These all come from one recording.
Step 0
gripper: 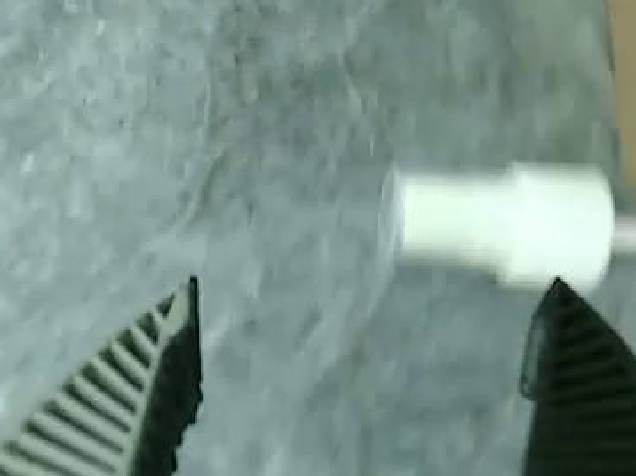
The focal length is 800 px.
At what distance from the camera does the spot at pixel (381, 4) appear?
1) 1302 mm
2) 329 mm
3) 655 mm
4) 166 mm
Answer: 4
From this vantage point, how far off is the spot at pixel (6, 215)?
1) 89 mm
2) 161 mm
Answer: 2
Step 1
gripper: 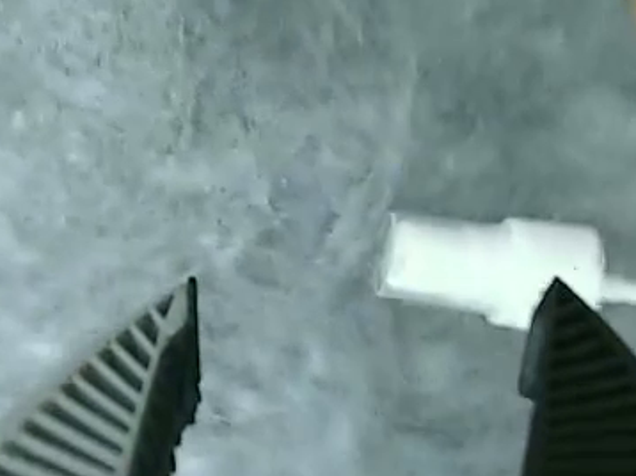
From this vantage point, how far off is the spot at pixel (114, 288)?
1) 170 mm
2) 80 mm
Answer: 1
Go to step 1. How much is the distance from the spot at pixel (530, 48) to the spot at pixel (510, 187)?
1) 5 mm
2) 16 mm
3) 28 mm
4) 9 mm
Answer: 3
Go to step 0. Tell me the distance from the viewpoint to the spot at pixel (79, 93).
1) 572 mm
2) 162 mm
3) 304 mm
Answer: 2
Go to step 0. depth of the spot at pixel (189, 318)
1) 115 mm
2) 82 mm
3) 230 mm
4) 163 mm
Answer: 1
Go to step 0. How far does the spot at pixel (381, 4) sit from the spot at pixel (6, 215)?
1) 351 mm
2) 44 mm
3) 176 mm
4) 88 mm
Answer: 4
